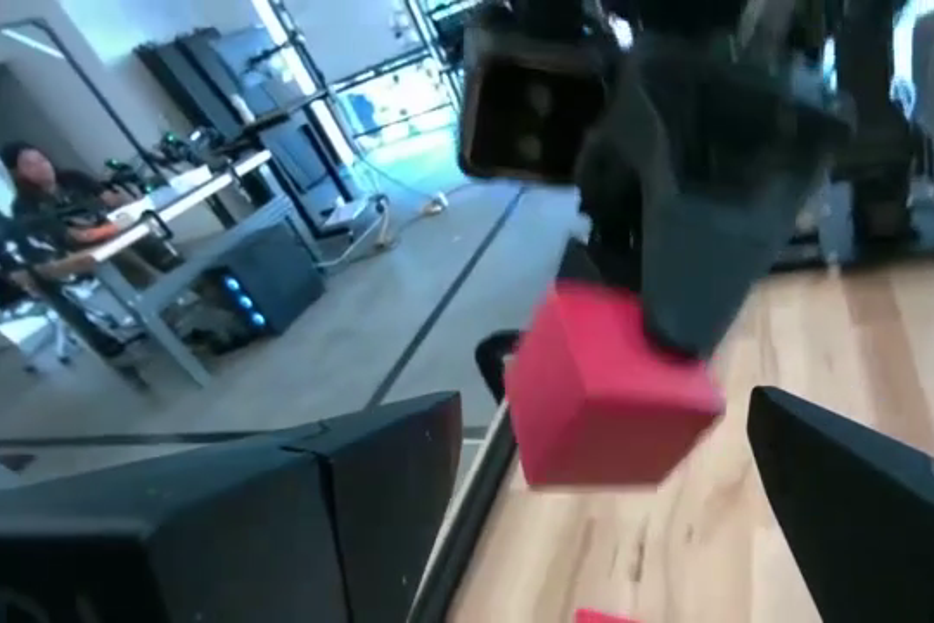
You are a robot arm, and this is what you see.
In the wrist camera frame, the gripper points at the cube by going up.
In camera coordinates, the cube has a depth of 3.7 inches.
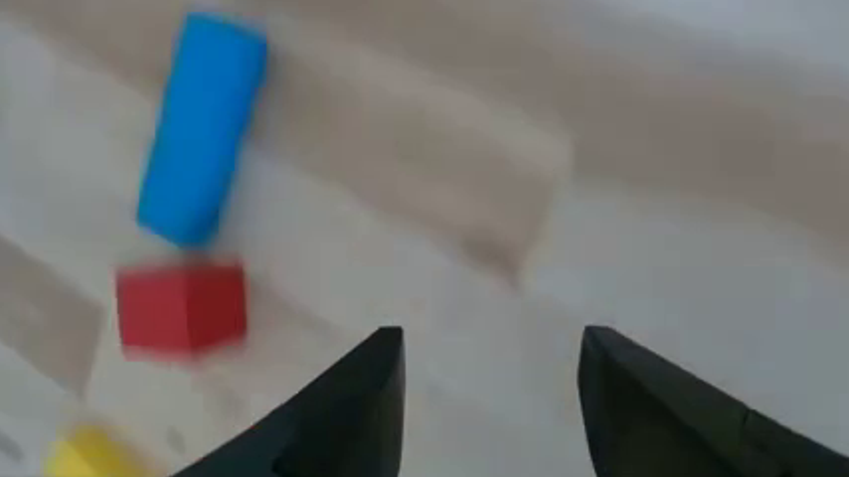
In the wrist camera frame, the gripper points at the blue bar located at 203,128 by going up.
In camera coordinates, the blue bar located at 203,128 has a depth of 8.3 inches.
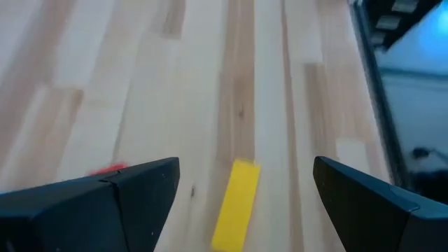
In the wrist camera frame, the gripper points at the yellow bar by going down.
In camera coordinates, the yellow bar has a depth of 7.3 inches.
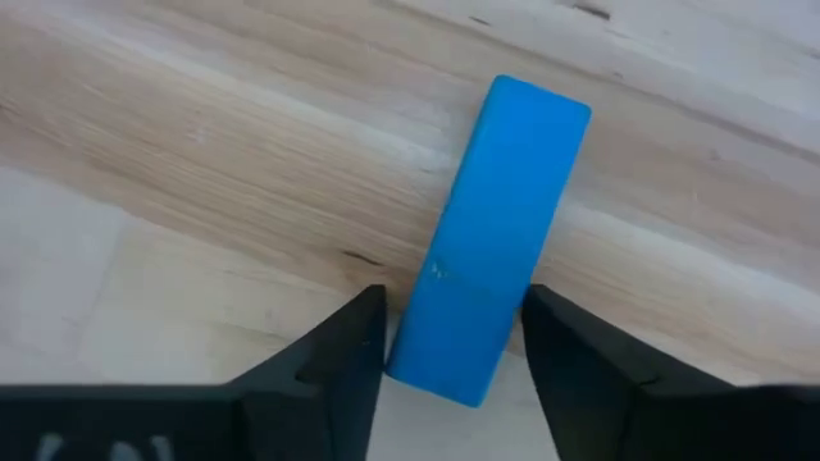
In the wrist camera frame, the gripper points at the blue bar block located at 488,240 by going up.
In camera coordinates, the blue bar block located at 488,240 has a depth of 3.6 inches.
